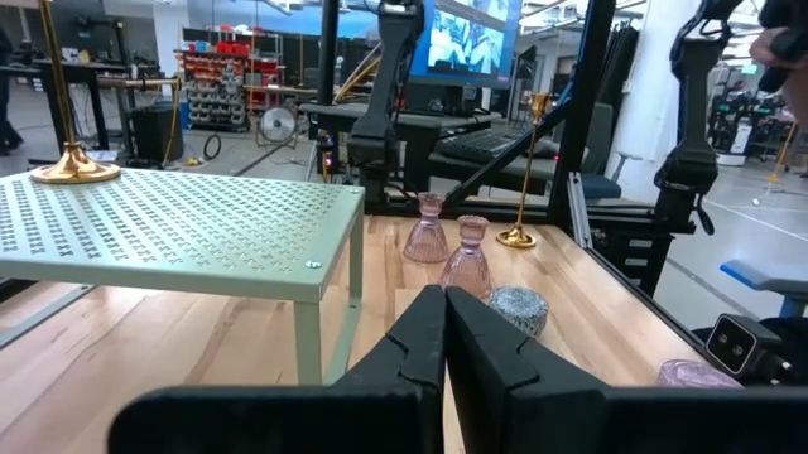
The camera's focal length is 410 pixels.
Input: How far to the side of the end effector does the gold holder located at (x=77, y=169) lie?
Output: left 31.4 centimeters
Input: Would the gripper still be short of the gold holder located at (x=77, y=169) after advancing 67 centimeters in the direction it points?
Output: no
